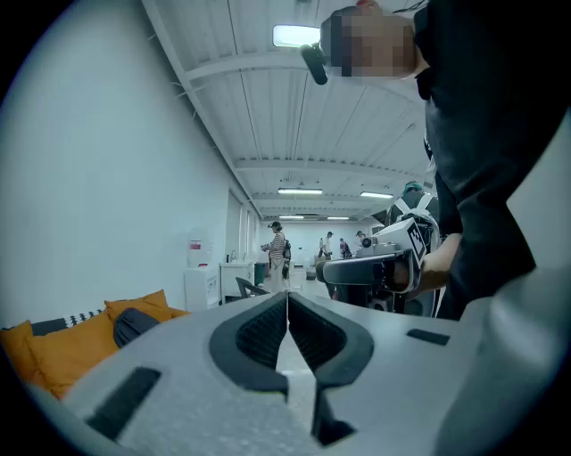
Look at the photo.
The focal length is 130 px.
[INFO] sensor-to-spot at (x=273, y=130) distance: 1.79 m
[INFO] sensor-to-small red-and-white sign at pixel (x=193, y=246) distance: 1.32 m
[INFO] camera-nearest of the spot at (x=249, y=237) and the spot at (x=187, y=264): the spot at (x=187, y=264)
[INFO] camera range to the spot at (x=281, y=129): 1.77 m
